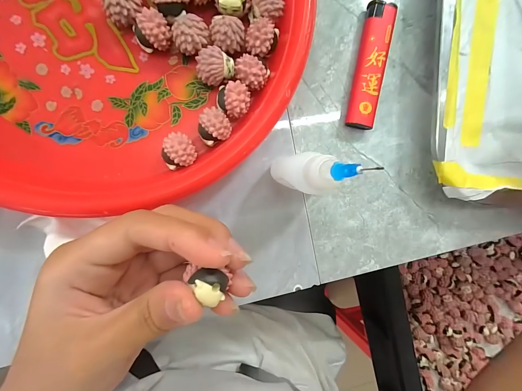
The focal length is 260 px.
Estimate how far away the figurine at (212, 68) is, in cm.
15.3
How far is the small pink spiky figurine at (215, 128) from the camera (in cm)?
15.4
